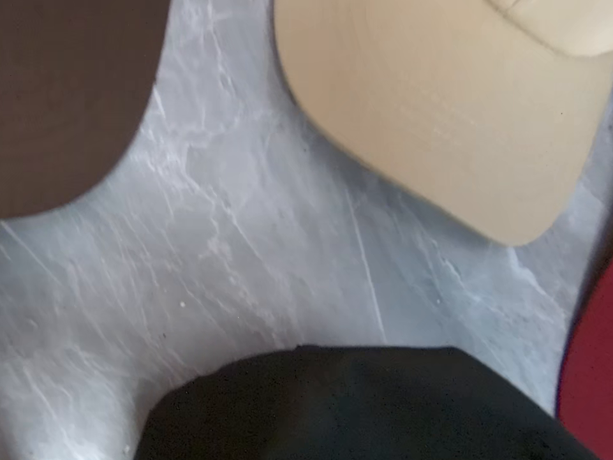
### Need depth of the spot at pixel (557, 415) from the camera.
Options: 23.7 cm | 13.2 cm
23.7 cm

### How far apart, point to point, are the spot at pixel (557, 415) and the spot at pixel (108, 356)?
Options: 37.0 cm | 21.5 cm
21.5 cm

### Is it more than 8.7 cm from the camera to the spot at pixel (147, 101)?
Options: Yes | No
Yes

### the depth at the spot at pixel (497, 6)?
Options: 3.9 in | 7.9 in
7.9 in

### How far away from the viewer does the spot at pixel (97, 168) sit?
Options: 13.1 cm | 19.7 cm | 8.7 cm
13.1 cm

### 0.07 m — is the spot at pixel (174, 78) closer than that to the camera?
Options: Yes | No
No

